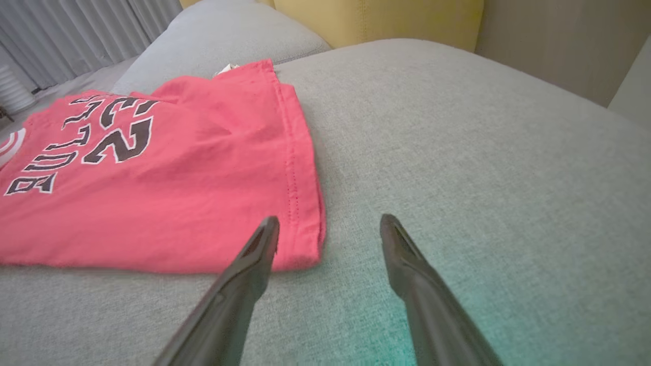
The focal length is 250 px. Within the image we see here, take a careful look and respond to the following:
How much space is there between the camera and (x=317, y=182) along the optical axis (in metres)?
0.155

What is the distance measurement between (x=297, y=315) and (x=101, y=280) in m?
0.118

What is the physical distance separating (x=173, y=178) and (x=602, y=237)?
0.810ft

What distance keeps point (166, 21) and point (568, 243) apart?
3841 millimetres

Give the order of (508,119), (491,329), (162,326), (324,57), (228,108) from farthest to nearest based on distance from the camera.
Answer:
(324,57) > (228,108) > (508,119) > (162,326) > (491,329)

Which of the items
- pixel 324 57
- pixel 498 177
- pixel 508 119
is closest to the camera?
pixel 498 177

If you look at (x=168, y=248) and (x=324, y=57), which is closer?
(x=168, y=248)

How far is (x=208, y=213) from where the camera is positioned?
0.151 m

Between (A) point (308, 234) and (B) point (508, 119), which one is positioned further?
(B) point (508, 119)

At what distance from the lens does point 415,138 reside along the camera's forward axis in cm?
18.3

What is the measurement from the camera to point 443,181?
0.153m

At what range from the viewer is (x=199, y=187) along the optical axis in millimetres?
165

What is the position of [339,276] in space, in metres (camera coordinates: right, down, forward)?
(0.007, 0.037, 0.126)

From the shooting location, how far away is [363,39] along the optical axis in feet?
1.672

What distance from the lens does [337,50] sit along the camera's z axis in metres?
0.382

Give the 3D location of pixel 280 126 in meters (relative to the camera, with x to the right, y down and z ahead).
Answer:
(-0.034, -0.058, 0.190)

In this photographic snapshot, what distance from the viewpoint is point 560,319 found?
0.320 feet

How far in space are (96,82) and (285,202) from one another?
3.266 metres

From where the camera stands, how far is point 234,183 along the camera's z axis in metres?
0.162

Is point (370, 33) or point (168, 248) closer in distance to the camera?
point (168, 248)

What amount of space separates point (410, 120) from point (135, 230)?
8.07 inches

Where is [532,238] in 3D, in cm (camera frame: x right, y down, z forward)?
(10.1, 1.7, 12.1)

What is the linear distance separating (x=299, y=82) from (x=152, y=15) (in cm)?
360.1
